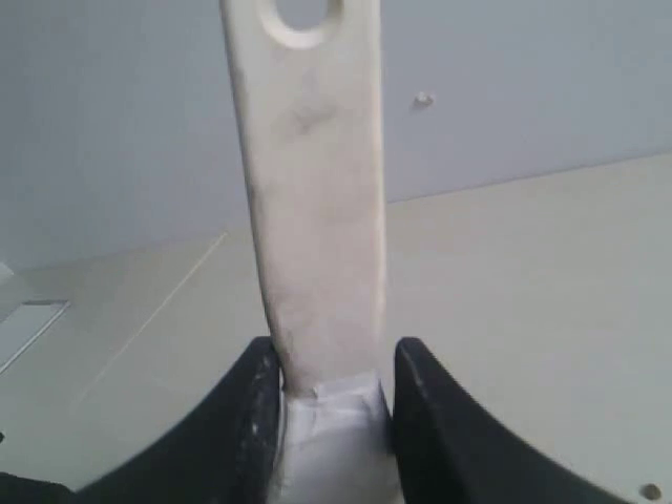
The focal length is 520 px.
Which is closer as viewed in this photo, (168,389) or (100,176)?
(168,389)

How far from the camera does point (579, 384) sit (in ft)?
1.170

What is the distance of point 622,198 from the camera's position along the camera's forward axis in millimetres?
469

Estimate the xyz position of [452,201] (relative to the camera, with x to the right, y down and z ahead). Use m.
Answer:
(0.141, -0.036, 0.623)

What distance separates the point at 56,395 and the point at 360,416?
2.945 feet

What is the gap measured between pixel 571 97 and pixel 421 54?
15.0cm

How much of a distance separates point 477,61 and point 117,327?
0.740 meters

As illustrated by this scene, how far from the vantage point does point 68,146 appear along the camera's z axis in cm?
101.7

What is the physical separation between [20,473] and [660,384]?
0.757 metres

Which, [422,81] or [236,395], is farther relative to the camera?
[422,81]

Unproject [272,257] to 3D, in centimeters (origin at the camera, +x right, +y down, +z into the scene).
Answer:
(-1.1, 0.5, 9.0)

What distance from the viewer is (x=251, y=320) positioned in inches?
26.25

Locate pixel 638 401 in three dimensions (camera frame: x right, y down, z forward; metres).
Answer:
(0.190, 0.106, 0.326)

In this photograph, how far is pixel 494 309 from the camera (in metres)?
0.452

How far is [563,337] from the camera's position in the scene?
39.2 cm

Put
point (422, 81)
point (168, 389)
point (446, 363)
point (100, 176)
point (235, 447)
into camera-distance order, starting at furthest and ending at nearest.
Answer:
point (100, 176)
point (168, 389)
point (422, 81)
point (446, 363)
point (235, 447)

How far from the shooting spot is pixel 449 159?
60.5 centimetres

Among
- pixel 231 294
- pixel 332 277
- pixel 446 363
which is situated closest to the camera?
pixel 332 277

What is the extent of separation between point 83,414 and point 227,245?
1.115ft

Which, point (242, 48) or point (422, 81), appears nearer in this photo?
point (242, 48)

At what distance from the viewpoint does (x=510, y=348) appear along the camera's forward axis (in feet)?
1.348

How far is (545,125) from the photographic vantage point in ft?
1.714

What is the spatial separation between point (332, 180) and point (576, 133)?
19.56 inches
